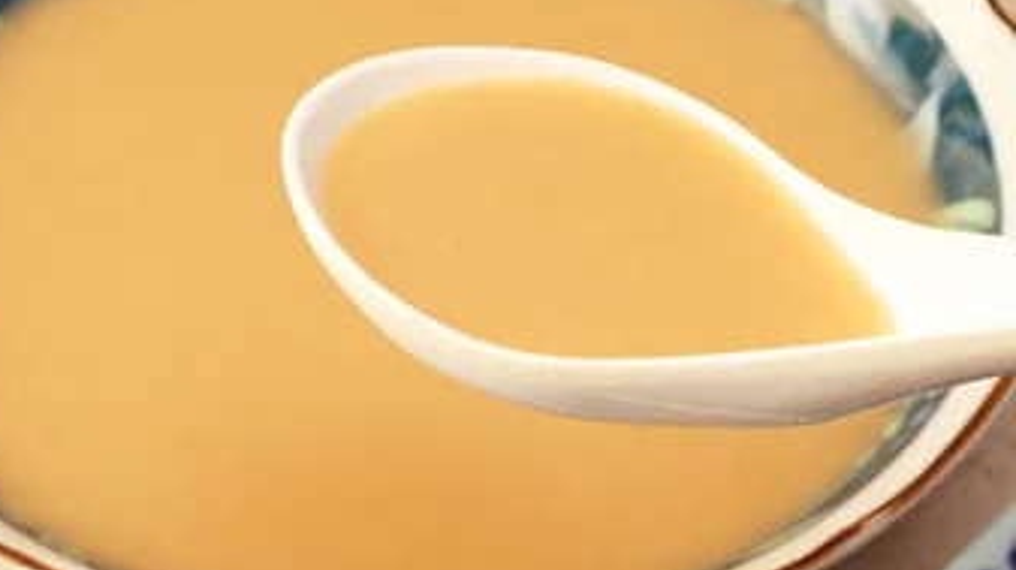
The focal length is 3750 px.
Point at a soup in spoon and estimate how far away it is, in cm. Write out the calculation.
Position in the image: (586, 224)
Opposite edges: (327, 164), (881, 303)
Apparent span = √((881 − 327)² + (303 − 164)²) = 571 px
Actual span ≈ 7.0 cm
Distance from the camera = focal length × actual span / apparent span = 3750 × 7.0 / 571 = 46.0 cm
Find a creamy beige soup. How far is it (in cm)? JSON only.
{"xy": [233, 330], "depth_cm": 48.6}
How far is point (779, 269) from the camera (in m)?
0.456
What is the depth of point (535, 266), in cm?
46.0
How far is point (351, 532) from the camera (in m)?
0.469
